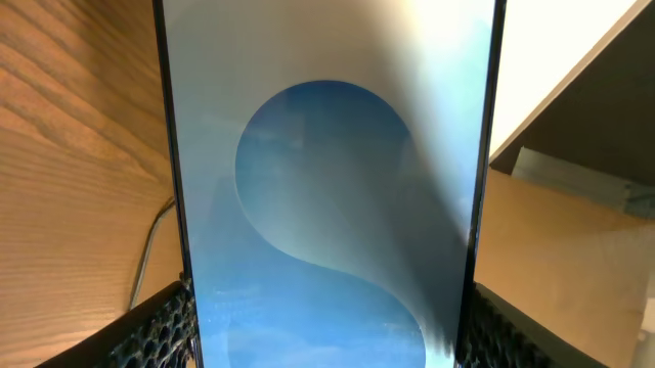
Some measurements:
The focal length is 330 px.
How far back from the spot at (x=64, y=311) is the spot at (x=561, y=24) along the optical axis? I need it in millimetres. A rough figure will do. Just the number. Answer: 118
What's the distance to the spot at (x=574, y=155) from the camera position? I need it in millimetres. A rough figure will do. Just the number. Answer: 776
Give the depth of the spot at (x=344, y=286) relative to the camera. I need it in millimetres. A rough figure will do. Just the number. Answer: 89
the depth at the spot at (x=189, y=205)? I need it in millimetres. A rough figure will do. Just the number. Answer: 83
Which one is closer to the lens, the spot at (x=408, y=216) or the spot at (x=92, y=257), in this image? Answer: spot at (x=408, y=216)
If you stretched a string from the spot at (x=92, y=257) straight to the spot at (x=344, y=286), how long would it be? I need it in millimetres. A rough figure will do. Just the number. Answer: 290
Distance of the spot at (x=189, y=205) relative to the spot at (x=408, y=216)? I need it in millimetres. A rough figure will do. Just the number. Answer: 55
